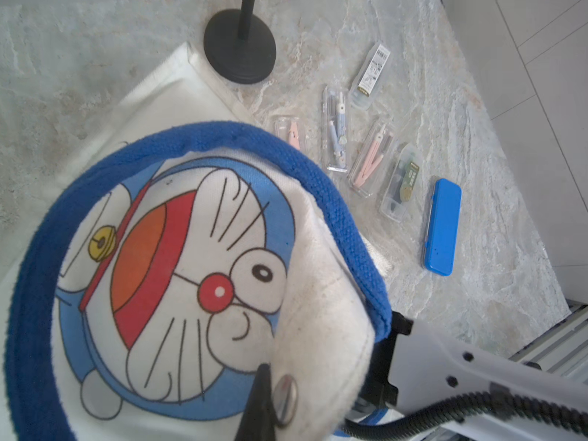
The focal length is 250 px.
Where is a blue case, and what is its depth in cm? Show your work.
Pixel: (439, 256)
Endpoints: (437, 273), (448, 180)
Size in pixels = sqrt((448 - 437)^2 + (273 - 180)^2) = 94 px
True size ≈ 15.7 cm
Distance = focal length * true size / size in pixels = 250 * 15.7 / 94 = 41.8 cm
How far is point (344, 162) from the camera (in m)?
0.399
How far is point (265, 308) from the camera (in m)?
0.121
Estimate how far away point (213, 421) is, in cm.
11.6
